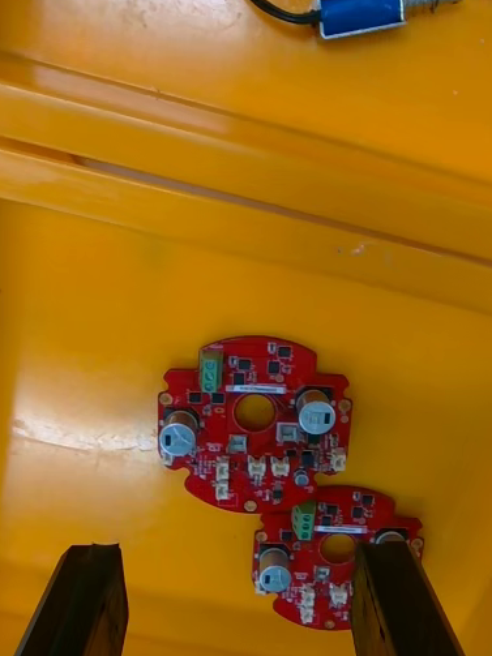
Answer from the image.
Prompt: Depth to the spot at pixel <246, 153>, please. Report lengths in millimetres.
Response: 146

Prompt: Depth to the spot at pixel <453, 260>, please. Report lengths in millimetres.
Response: 154

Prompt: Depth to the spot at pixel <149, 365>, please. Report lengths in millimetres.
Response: 243

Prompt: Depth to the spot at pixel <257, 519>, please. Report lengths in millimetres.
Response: 278

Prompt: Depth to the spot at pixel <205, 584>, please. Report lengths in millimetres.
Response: 299

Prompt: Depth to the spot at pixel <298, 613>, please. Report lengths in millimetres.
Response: 286

